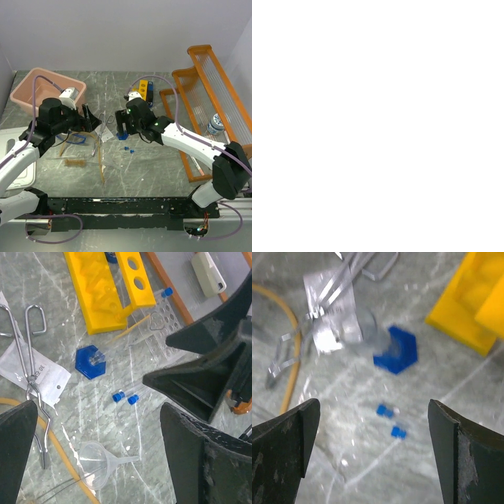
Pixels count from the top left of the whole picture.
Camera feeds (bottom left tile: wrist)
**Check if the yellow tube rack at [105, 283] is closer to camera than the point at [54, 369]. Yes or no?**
no

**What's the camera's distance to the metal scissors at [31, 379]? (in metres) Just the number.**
0.307

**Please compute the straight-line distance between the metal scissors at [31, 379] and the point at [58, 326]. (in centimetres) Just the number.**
9.8

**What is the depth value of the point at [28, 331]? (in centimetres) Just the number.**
31.8

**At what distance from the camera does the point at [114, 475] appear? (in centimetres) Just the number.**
35.3

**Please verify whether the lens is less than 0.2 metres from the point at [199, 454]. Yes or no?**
yes

